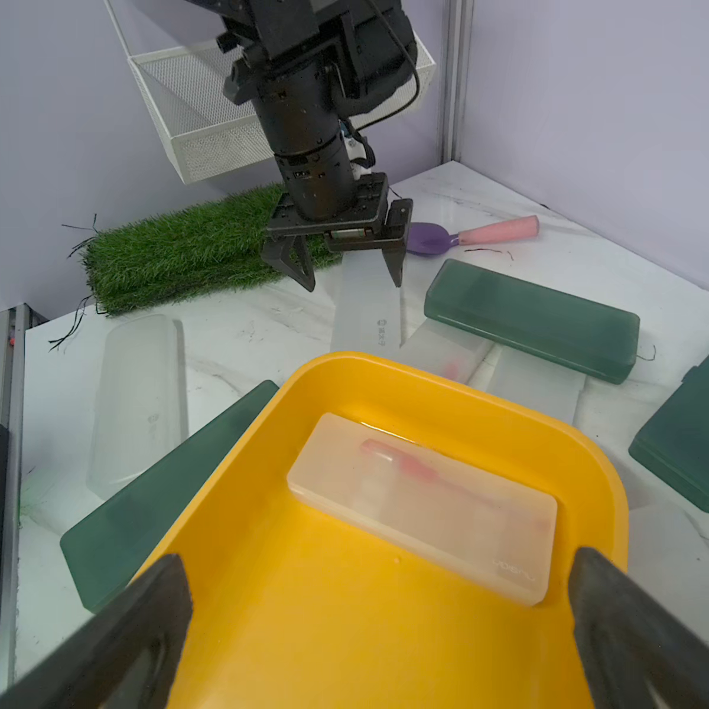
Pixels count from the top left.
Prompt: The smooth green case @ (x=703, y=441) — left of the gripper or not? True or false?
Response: false

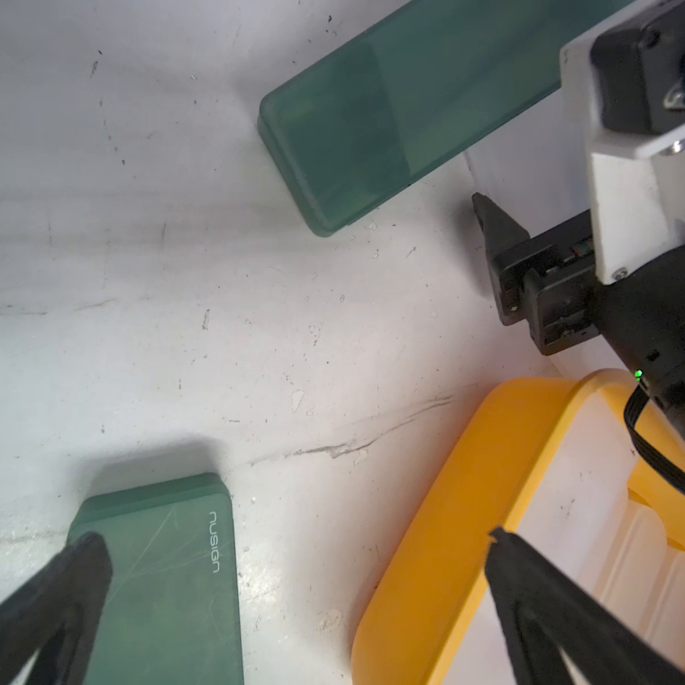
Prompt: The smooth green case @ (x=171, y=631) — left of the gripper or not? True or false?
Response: true

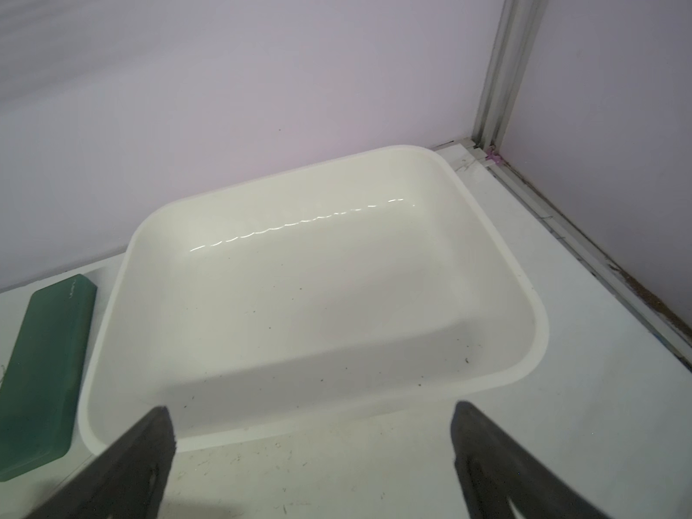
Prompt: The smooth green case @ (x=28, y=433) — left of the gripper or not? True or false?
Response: true

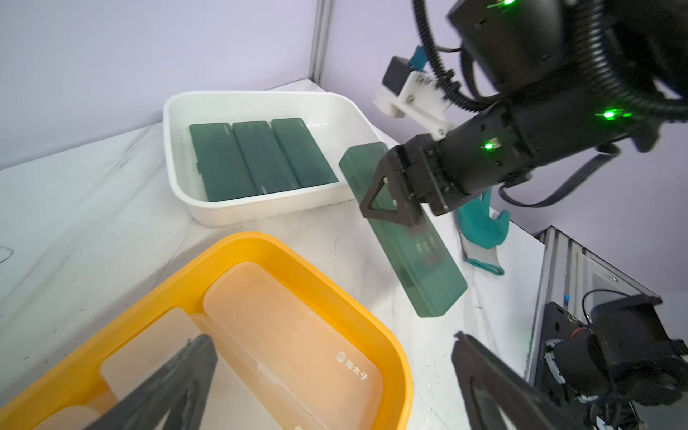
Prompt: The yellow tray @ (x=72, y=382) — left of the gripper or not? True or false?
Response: true

